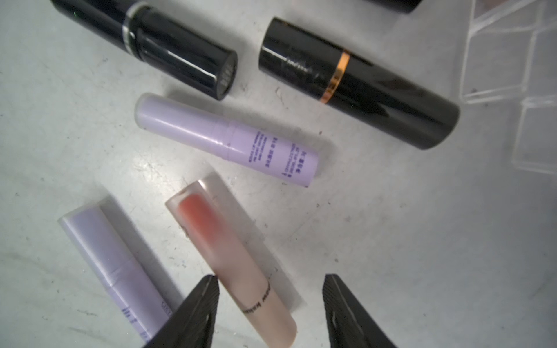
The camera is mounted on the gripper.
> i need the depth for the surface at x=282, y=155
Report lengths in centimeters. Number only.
8.3
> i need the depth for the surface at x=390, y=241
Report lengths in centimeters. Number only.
10.3
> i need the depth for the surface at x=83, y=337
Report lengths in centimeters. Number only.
12.9
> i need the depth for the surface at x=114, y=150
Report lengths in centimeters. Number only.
10.3
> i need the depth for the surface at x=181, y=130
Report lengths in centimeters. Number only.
8.6
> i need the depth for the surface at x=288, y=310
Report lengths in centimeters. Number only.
11.5
